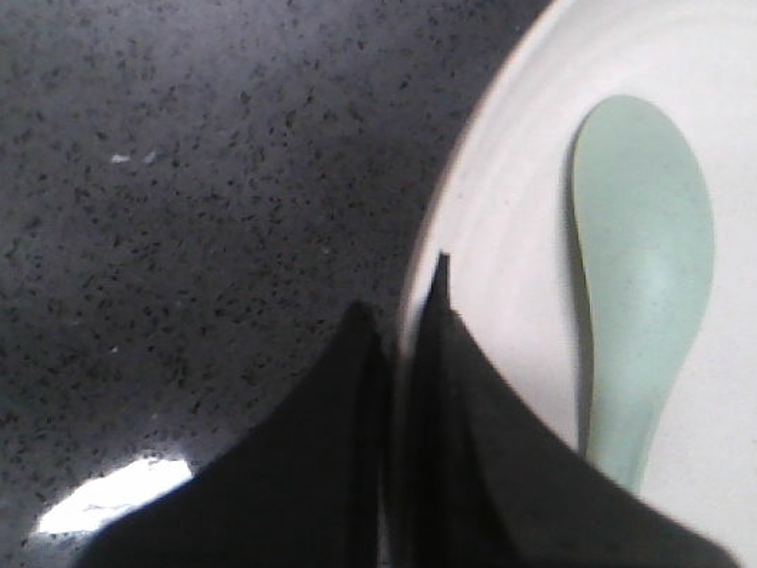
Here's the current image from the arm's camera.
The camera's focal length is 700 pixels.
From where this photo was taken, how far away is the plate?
About 17.9 cm

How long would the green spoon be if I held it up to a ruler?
About 8.3 cm

